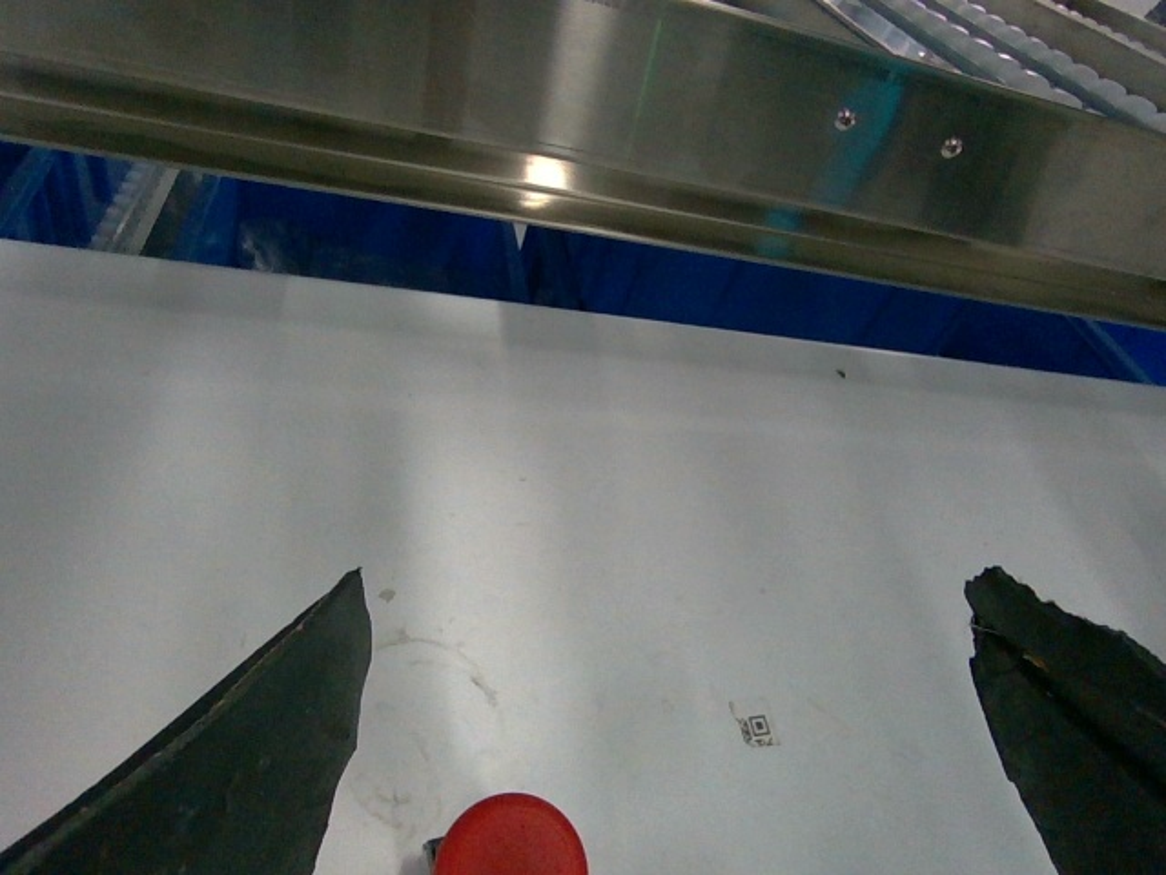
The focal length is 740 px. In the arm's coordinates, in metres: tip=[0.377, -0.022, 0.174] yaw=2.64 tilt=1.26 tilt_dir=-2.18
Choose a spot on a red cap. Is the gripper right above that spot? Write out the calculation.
Red cap: at (512, 833)
Where the gripper would land: (507, 829)
Gap right in the image ≈ 0.002 m
Gap up in the image ≈ -0.001 m
Image right, in the arm's axes = (cos(yaw), sin(yaw)) = (cos(2.64), sin(2.64)) = (-0.877, 0.481)
Image up, in the arm's axes = (-sin(yaw), cos(yaw)) = (-0.481, -0.877)
Move = gap right * image right + gap up * image up = 0.002 * (-0.877, 0.481) + (-0.001) * (-0.481, -0.877) = (-0.001, 0.002) m
Target = tip + move = (0.377, -0.022) + (-0.001, 0.002) = (0.376, -0.020) m
Distance to move = sqrt((-0.001)^2 + 0.002^2) = 0.002 m
Lined up (within 0.02 m)? 0.002 < 0.02, so yes
